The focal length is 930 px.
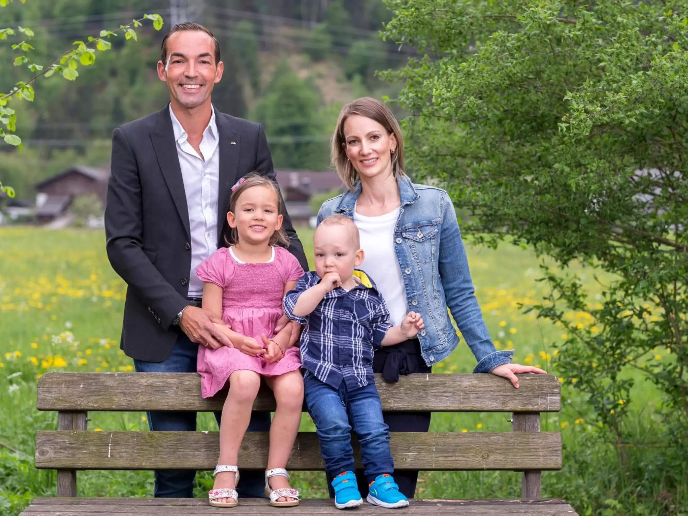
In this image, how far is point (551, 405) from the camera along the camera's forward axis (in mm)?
3600

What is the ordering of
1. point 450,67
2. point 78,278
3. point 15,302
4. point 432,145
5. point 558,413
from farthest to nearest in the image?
point 78,278, point 15,302, point 558,413, point 432,145, point 450,67

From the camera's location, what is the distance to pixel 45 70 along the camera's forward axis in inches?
161

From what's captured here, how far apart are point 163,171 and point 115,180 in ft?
0.60

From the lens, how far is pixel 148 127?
140 inches

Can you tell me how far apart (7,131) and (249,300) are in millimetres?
1739

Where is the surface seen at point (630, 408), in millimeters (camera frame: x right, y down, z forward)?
(1975, 1036, 6397)

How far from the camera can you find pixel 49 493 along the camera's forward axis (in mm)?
4851

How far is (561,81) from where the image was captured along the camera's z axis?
4.36m

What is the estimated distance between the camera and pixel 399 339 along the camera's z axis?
3417mm

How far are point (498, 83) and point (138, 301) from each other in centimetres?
190

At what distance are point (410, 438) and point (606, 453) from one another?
7.06 feet

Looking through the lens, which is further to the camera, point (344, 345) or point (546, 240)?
point (546, 240)

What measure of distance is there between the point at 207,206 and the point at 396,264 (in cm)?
77

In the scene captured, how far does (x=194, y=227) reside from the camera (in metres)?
3.59

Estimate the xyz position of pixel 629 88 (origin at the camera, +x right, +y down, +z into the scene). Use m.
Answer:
(1.16, -0.69, 3.78)

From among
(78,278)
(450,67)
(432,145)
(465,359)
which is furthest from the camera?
(78,278)

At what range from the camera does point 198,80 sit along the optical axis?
352 cm

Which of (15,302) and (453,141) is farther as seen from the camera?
(15,302)

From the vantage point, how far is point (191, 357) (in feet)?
12.1

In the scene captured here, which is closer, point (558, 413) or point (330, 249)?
point (330, 249)

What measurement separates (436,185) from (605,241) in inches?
37.1

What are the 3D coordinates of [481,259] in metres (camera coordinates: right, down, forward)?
(3.20, 0.05, 21.58)
